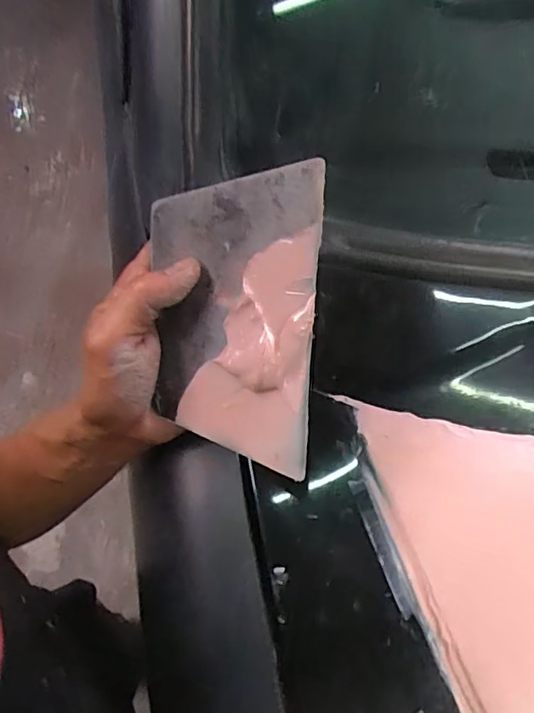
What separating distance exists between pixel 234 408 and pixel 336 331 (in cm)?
11.4

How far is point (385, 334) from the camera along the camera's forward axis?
13.79 inches

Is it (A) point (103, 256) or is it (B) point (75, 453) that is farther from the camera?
(A) point (103, 256)

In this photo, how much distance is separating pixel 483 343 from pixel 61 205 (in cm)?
207.5

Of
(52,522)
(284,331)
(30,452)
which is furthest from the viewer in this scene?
(52,522)

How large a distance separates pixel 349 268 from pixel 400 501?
0.485 feet

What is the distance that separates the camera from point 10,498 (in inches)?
14.48

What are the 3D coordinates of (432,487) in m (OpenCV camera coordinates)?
(0.093, 0.074, 0.303)

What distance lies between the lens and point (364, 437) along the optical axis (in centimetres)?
31.0

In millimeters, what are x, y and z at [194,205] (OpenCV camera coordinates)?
(-35, -73, 263)

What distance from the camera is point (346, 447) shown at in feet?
1.02

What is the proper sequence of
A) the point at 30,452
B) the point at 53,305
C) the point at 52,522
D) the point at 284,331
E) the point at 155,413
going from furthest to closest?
the point at 53,305 → the point at 52,522 → the point at 30,452 → the point at 155,413 → the point at 284,331

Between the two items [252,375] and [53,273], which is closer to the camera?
[252,375]

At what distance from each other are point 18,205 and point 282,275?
2129mm

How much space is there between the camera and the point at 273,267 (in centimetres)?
24.7

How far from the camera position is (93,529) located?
138.1cm

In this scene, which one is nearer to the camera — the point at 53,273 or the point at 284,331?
the point at 284,331

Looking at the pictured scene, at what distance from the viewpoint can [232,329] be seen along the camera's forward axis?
264mm

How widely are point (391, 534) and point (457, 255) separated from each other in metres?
0.18

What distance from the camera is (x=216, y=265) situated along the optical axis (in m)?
0.27

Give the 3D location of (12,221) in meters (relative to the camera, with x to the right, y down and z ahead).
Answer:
(-0.965, -0.511, 2.047)

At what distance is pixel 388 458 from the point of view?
0.31 metres

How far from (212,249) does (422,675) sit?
0.778ft
